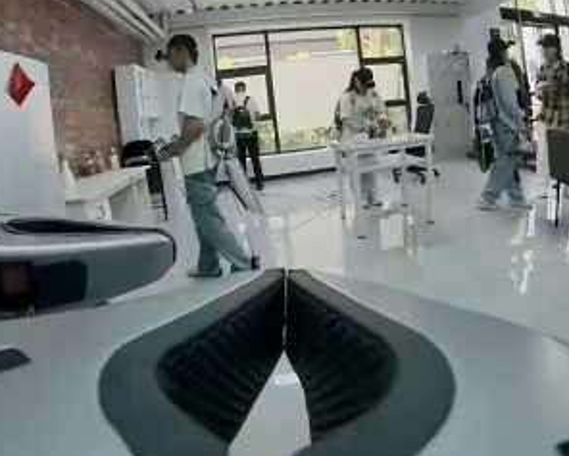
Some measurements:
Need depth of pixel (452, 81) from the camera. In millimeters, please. Approximately 4132 mm
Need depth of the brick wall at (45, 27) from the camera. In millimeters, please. Approximately 1605 mm
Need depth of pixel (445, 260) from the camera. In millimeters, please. Approximately 1957 mm
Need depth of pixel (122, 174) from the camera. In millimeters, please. Approximately 2397 mm
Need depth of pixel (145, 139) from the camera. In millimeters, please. Approximately 3198 mm
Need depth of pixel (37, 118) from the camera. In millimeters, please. Approximately 1128 mm
